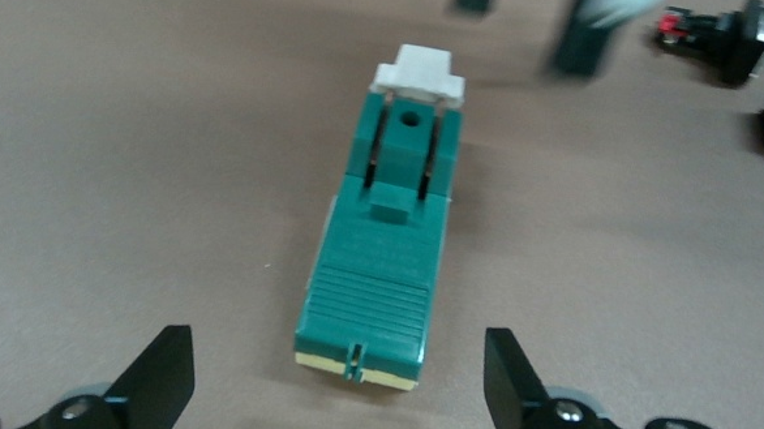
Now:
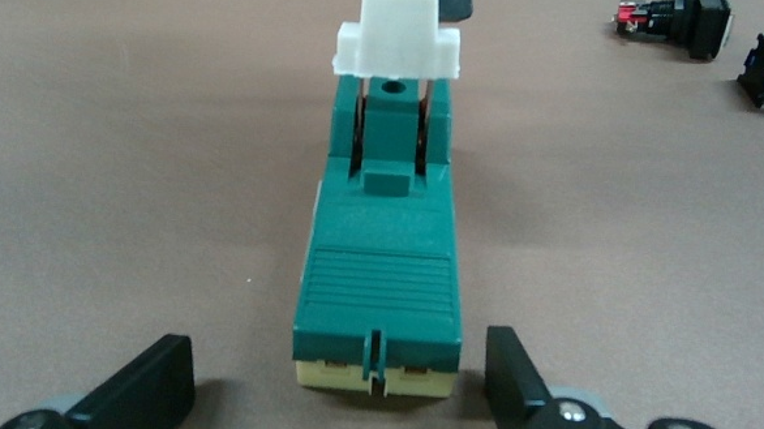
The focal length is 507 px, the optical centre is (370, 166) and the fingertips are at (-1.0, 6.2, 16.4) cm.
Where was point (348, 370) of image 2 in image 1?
[336, 363]
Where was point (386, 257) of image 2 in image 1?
[376, 281]
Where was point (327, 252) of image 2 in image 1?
[331, 269]
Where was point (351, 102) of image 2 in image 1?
[371, 130]
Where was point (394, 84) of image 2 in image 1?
[412, 115]
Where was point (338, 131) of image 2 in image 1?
[356, 154]
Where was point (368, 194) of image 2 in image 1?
[372, 219]
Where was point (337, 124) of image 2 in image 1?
[356, 149]
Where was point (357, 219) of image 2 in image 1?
[360, 242]
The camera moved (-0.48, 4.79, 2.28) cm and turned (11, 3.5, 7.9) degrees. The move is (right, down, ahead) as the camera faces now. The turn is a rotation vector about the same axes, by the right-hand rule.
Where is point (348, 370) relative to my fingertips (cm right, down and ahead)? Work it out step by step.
Same point in image 1: (336, 363)
Lens distortion: small
Without the rotation = (336, 363) rotated by (-11, -3.5, -7.9) degrees = (337, 492)
Shift in y = 492 - 370 = 122 px
Pixels from centre = 492 - 166 = 326 px
Depth = (focal length * move down - pixels from centre * move ahead) / shift = (507 * 4.79 - 326 * 2.28) / 122 = (2428.53 - 743.28) / 122 = 1685.25 / 122 = 13.8 cm
Right of the camera = (x - centre x) * depth / focal length = (348 - 370) * 13.8 / 507 = -0.6 cm
Down from the camera = (y - centre y) * depth / focal length = (370 - 166) * 13.8 / 507 = 5.6 cm
Offset = (right, down, depth) - fingertips = (-0.6, 5.6, 13.8) - (-1.0, 6.2, 16.4) = (0.4, -0.6, -2.6) cm
Between the fingers? yes
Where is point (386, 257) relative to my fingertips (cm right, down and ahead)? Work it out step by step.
Same point in image 1: (376, 281)
Lens distortion: small
Without the rotation = (376, 281) rotated by (-11, -3.5, -7.9) degrees = (368, 389)
Shift in y = 389 - 257 = 132 px
Pixels from centre = 389 - 166 = 223 px
Depth = (focal length * move down - pixels from centre * move ahead) / shift = (507 * 4.79 - 223 * 2.28) / 132 = (2428.53 - 508.44) / 132 = 1920.09 / 132 = 14.5 cm
Right of the camera = (x - centre x) * depth / focal length = (386 - 370) * 14.5 / 507 = 0.5 cm
Down from the camera = (y - centre y) * depth / focal length = (257 - 166) * 14.5 / 507 = 2.6 cm
Offset = (right, down, depth) - fingertips = (0.5, 2.6, 14.5) - (-1.0, 6.2, 16.4) = (1.5, -3.6, -1.9) cm
Between the fingers? no
